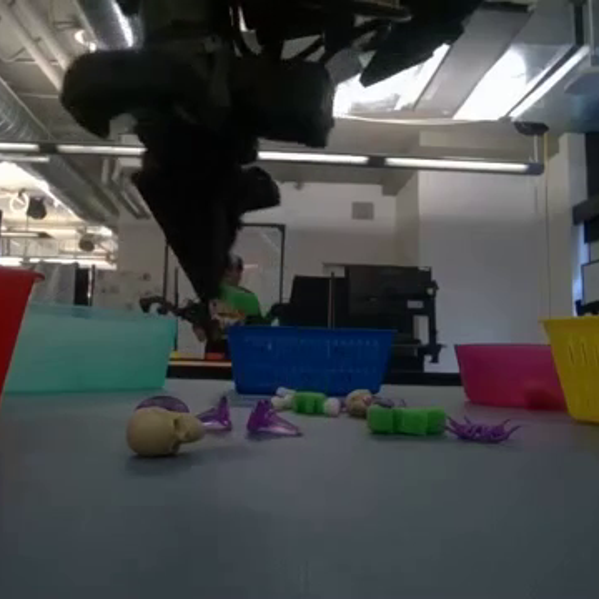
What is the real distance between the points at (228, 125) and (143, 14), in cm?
9.0
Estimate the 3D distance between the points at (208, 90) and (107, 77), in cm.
4.9
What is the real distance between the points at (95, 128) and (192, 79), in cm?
5.7
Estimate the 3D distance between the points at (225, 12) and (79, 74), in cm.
12.5
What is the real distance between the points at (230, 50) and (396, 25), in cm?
23.6
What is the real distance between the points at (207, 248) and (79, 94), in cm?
10.1
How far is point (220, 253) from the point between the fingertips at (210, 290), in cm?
2.3
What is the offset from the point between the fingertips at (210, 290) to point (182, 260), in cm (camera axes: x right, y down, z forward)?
-1.5, -1.7, -0.6
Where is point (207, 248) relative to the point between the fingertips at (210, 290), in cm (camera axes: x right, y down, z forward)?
-0.1, -2.3, -1.1
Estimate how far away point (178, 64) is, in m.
0.24
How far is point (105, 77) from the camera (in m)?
0.24
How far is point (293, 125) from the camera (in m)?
0.32
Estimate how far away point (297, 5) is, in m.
0.32
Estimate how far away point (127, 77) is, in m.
0.24
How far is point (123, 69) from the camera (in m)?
0.24
